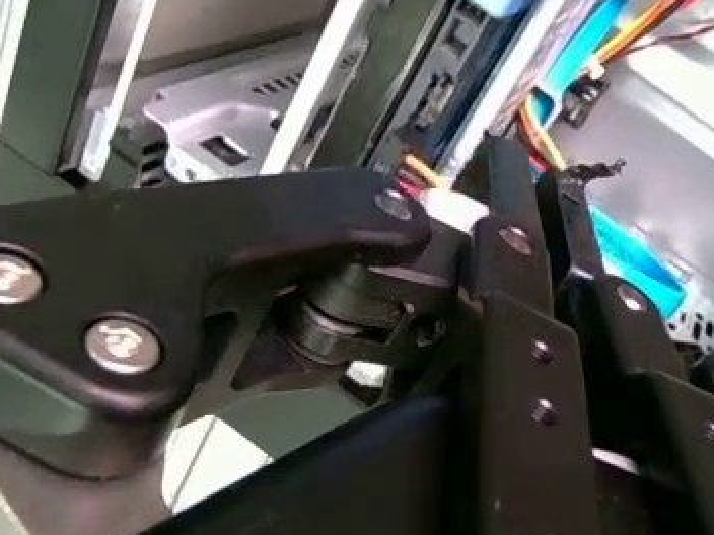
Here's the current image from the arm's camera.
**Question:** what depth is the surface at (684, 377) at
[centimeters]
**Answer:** 10.7

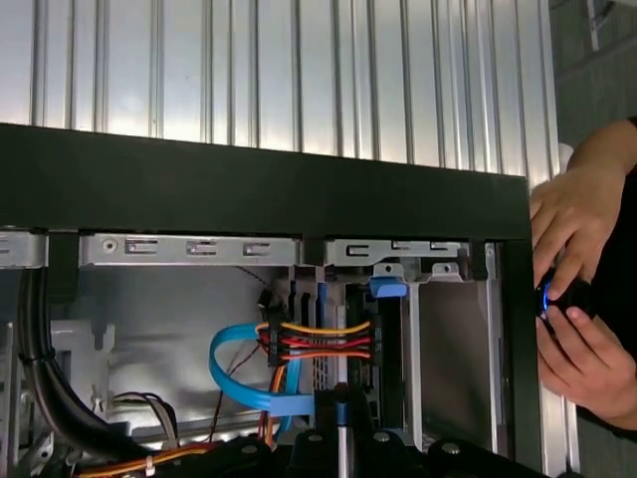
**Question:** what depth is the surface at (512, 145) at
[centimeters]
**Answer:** 44.8

